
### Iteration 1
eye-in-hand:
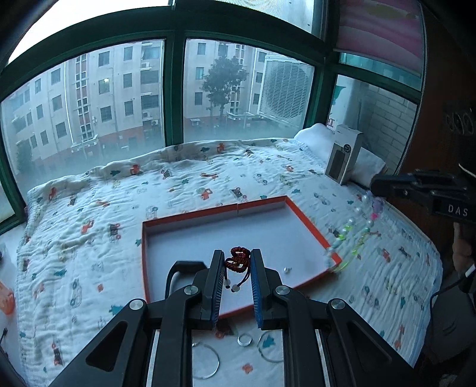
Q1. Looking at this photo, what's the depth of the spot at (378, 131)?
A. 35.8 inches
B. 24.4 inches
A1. A. 35.8 inches

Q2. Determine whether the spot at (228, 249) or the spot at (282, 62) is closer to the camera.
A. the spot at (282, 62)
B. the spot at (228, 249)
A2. B. the spot at (228, 249)

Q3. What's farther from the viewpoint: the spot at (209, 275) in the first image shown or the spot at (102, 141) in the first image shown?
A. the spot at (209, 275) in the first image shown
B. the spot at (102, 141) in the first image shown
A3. B. the spot at (102, 141) in the first image shown

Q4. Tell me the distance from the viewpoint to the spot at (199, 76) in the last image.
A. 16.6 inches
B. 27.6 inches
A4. A. 16.6 inches


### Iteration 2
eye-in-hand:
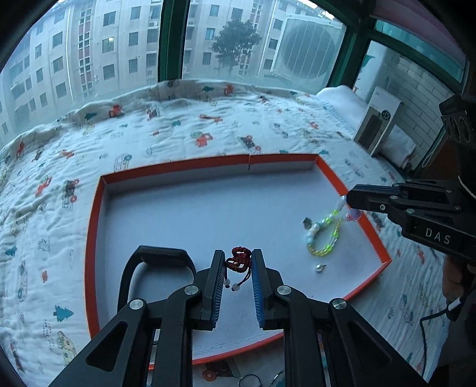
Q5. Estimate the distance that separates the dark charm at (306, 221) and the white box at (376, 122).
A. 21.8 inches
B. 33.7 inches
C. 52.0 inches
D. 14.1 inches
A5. D. 14.1 inches

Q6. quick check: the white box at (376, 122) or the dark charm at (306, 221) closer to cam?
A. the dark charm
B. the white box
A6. A. the dark charm

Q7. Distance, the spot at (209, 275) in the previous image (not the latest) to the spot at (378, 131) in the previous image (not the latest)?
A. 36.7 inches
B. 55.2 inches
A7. B. 55.2 inches

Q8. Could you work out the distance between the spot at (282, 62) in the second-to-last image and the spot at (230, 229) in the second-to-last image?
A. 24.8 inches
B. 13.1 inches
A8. A. 24.8 inches

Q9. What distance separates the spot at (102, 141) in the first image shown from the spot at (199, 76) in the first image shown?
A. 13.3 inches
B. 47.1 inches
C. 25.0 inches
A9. A. 13.3 inches

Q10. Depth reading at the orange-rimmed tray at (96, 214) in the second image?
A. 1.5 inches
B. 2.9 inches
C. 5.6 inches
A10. C. 5.6 inches

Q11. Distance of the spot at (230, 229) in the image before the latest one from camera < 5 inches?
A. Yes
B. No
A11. B. No

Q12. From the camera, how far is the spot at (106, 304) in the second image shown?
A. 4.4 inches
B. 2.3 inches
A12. A. 4.4 inches

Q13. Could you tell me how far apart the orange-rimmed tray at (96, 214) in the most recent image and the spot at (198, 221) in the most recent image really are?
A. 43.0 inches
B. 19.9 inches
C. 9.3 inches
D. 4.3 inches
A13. D. 4.3 inches

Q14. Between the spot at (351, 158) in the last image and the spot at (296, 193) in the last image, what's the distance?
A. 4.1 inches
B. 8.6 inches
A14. B. 8.6 inches

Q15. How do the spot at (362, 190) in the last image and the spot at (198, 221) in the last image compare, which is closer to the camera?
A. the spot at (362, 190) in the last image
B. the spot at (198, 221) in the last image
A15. A. the spot at (362, 190) in the last image

